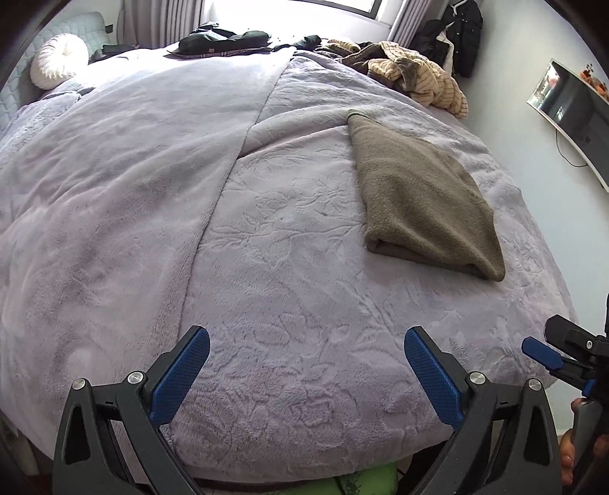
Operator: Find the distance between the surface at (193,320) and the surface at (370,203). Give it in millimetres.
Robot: about 191 mm
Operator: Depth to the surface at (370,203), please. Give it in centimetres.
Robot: about 22.5 cm
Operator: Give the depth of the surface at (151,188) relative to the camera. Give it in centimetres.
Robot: about 20.5 cm
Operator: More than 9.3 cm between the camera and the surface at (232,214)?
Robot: yes
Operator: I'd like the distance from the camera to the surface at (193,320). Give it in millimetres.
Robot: about 153 mm
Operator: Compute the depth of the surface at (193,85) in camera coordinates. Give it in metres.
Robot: about 0.348 m
